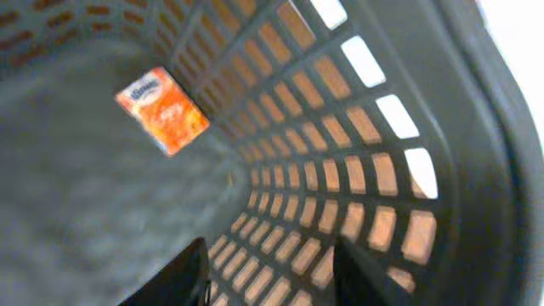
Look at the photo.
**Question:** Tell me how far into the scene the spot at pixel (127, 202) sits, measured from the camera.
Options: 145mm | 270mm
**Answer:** 270mm

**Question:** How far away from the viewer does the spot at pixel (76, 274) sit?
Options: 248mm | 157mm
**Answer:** 248mm

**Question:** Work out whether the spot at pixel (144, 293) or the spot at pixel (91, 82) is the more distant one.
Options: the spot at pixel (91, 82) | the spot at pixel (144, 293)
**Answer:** the spot at pixel (91, 82)

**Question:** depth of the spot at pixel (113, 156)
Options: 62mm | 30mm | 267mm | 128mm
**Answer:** 267mm

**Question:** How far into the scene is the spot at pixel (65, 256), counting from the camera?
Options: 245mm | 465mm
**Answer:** 245mm

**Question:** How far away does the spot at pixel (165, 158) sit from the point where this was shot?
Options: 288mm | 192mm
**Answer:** 288mm

